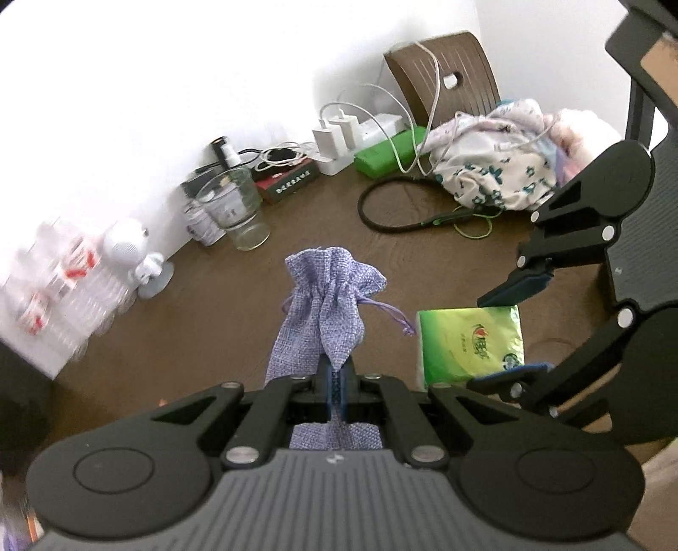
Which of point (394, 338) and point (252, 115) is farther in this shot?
point (252, 115)

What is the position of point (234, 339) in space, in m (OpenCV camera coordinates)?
(-0.124, 0.066, 0.370)

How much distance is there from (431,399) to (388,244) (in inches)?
12.73

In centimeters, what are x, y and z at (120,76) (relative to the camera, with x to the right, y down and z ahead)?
(-34.5, -33.4, 33.3)

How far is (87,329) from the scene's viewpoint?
45.1cm

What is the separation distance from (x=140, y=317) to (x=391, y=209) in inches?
17.30

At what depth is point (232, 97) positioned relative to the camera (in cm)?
48.7

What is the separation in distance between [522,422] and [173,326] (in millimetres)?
455

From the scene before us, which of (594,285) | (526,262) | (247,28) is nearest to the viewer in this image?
(526,262)

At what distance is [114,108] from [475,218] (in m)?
0.576

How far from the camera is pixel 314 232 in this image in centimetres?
45.9

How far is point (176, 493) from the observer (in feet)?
0.136

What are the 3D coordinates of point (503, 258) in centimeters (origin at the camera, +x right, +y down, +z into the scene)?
(19.6, -3.2, 33.5)

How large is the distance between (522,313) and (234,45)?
2.018 ft

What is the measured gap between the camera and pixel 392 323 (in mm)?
325

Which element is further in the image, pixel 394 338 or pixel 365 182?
pixel 365 182

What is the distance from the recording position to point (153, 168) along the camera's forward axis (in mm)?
453

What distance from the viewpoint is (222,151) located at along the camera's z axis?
492 millimetres

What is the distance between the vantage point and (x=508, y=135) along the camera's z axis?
0.340 metres

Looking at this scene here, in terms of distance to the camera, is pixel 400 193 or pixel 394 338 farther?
pixel 400 193

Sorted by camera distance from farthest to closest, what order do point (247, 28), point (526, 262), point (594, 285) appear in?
point (247, 28)
point (594, 285)
point (526, 262)

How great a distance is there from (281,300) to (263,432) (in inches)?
12.92

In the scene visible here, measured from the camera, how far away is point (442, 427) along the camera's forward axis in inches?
3.16
